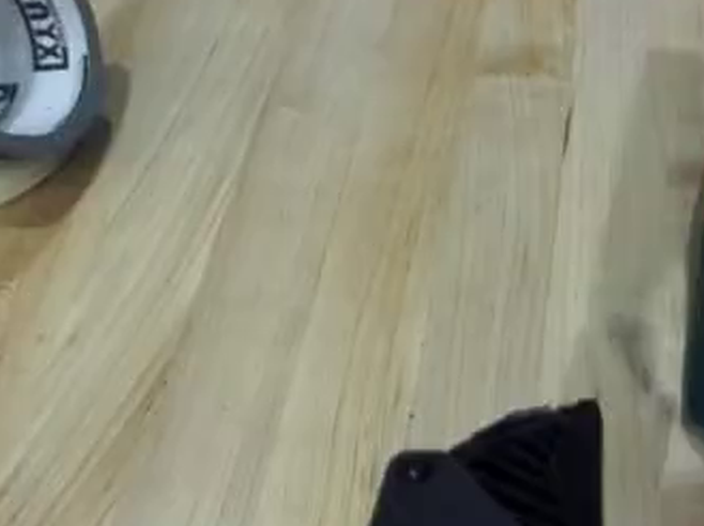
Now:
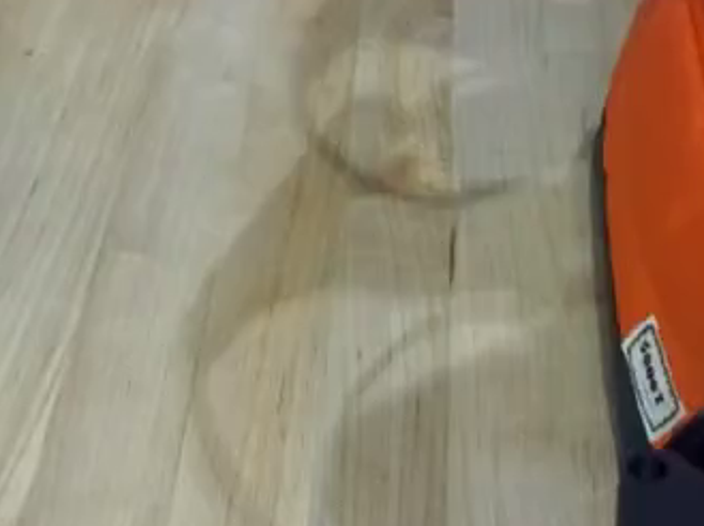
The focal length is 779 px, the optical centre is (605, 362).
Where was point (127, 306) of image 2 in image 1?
[284, 151]
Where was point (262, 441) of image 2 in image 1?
[389, 270]
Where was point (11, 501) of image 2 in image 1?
[182, 295]
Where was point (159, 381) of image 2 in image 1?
[306, 213]
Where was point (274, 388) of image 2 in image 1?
[403, 228]
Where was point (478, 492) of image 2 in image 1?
[572, 332]
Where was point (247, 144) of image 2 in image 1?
[393, 24]
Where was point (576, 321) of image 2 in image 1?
[675, 197]
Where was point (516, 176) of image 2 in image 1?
[632, 67]
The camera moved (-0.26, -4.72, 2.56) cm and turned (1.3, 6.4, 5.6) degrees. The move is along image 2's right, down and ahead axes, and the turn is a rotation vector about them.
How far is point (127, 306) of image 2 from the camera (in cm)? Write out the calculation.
Same point in image 1: (284, 151)
Lens distortion: small
Without the rotation = (284, 151) rotated by (-1.3, -6.4, -5.6) degrees = (159, 197)
Disparity in y = 197 - 306 = -109 px
Pixels from centre = 197 - 362 = -165 px
Depth = (focal length * move down - pixels from centre * move ahead) / disparity = (779 * (-4.72) - (-165) * 2.56) / (-109) = (-3676.88 - (-422.4)) / (-109) = -3254.48 / (-109) = 29.9 cm
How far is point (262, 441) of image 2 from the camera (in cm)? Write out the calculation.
Same point in image 1: (389, 270)
Lens distortion: small
Without the rotation = (389, 270) rotated by (-1.3, -6.4, -5.6) degrees = (285, 311)
Disparity in y = 311 - 441 = -130 px
Pixels from centre = 311 - 362 = -51 px
Depth = (focal length * move down - pixels from centre * move ahead) / disparity = (779 * (-4.72) - (-51) * 2.56) / (-130) = (-3676.88 - (-130.56)) / (-130) = -3546.32 / (-130) = 27.3 cm
